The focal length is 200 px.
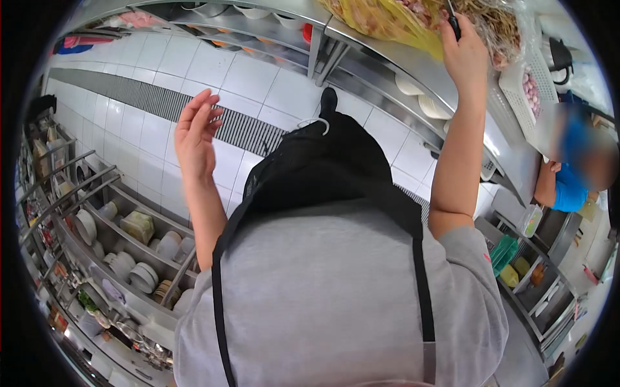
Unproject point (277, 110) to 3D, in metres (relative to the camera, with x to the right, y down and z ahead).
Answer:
(-0.246, -0.472, 1.077)

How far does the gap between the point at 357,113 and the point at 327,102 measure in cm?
19.6

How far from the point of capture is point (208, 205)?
26.4 centimetres

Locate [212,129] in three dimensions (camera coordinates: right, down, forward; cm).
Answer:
(-16.6, -9.4, 26.4)

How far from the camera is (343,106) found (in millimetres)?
1077

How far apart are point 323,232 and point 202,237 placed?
0.694 ft

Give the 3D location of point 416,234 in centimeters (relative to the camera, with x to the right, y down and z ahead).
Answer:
(8.9, 4.0, 16.4)

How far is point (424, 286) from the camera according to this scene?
0.418 ft

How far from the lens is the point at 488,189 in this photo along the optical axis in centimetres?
141.9

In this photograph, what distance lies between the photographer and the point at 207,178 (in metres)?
0.254

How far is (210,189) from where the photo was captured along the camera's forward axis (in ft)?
0.872

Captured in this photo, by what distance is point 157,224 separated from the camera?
102.8 centimetres

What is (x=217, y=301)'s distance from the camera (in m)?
0.135

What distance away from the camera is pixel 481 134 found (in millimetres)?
189
